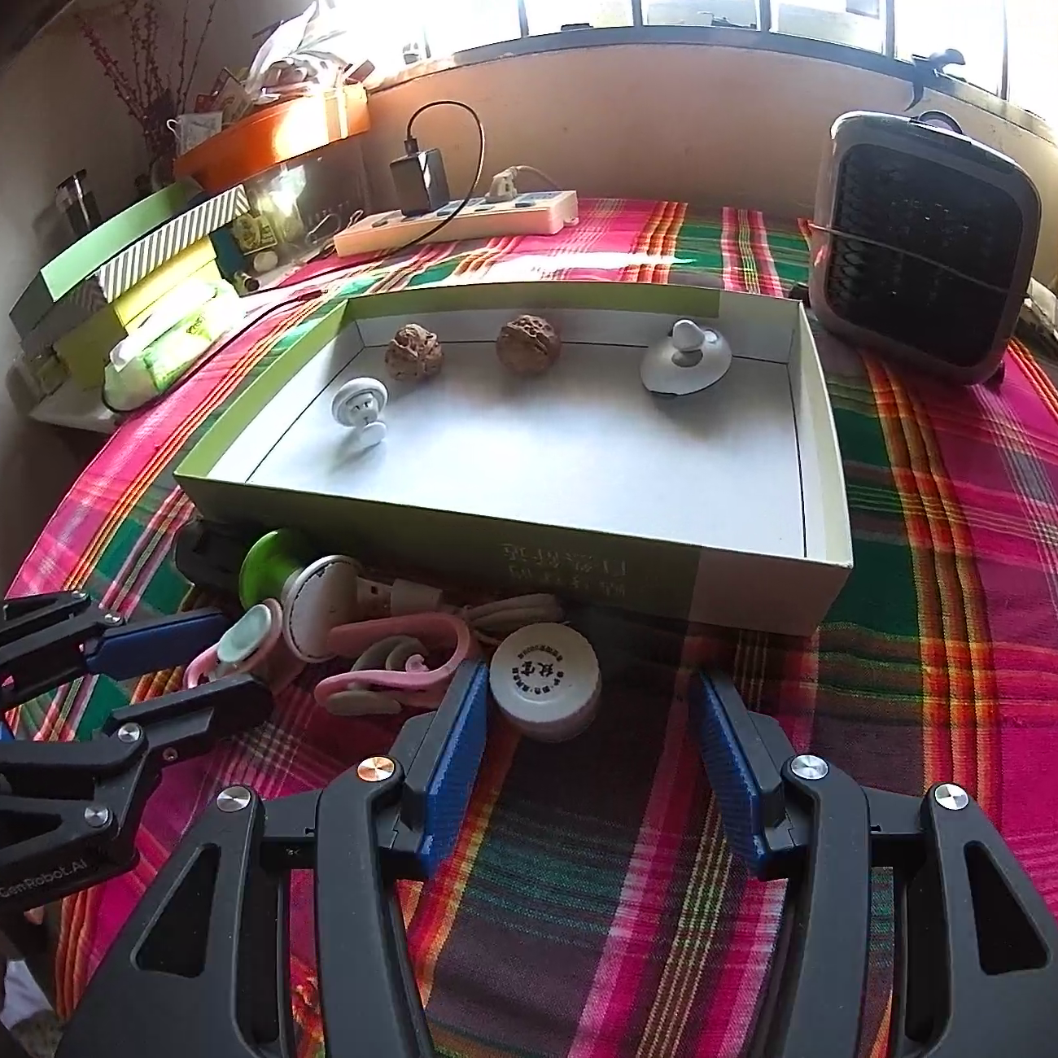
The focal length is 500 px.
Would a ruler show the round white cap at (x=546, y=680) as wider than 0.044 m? no
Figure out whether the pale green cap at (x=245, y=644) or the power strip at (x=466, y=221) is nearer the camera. the pale green cap
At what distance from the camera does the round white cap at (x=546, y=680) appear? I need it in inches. 4.5 in
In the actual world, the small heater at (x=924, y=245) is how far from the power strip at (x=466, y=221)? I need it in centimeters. 37.3 cm
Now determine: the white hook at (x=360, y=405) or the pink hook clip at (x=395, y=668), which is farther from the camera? the white hook
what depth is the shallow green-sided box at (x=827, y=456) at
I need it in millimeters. 135 mm
